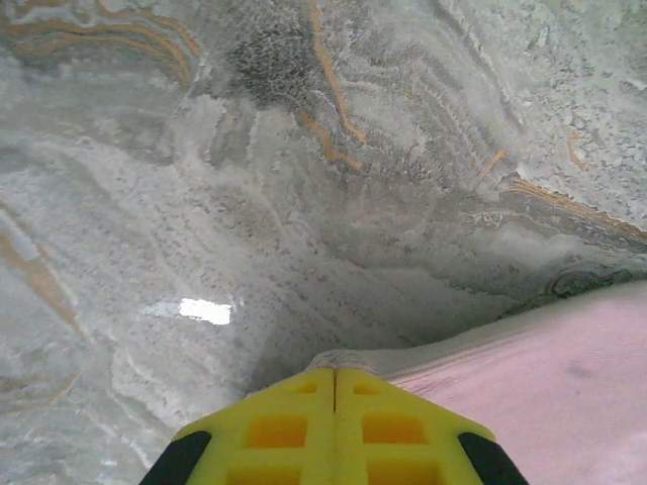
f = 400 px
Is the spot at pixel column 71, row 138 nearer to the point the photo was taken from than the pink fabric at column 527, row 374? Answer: yes
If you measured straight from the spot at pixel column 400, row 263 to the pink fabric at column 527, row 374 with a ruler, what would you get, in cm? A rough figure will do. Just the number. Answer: 8
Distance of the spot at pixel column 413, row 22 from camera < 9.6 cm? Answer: no
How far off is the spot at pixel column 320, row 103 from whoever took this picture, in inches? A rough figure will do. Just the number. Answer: 5
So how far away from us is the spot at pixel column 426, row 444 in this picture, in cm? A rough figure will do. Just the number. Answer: 6
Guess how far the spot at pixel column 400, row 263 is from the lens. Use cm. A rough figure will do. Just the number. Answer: 15
